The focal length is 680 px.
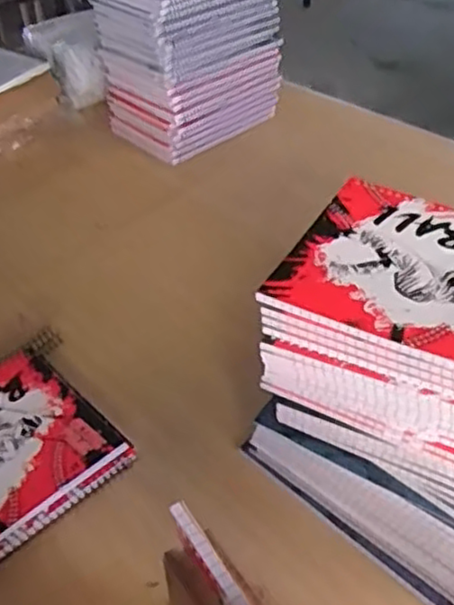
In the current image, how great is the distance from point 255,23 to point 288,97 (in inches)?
4.67

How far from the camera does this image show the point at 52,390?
1.928 ft

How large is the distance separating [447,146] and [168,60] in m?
0.390

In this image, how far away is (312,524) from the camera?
1.695ft

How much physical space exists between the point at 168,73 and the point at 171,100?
0.040m

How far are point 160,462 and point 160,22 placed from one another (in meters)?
0.546

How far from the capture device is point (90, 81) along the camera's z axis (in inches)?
42.55

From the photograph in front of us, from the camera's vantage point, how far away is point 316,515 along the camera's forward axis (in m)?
0.521

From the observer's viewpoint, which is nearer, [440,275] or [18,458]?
[440,275]

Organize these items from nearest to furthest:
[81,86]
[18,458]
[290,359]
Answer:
[290,359] → [18,458] → [81,86]

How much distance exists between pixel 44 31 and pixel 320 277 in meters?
0.914

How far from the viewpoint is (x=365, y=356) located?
1.331 feet

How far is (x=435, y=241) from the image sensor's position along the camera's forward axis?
46.3 centimetres

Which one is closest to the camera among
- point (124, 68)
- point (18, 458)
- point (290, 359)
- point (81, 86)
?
point (290, 359)

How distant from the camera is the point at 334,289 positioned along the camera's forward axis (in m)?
0.430

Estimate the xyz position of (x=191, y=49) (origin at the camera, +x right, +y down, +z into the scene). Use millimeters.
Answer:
(-47, -337, 878)

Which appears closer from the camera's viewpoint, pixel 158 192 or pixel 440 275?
pixel 440 275

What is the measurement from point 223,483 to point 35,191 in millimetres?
537

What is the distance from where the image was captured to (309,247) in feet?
1.509

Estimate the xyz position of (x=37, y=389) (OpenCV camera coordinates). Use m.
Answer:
(-0.165, 0.075, 0.588)

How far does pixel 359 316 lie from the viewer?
1.344ft

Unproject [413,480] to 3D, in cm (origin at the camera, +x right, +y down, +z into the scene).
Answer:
(11.8, 11.3, 45.0)

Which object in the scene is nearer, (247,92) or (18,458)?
(18,458)
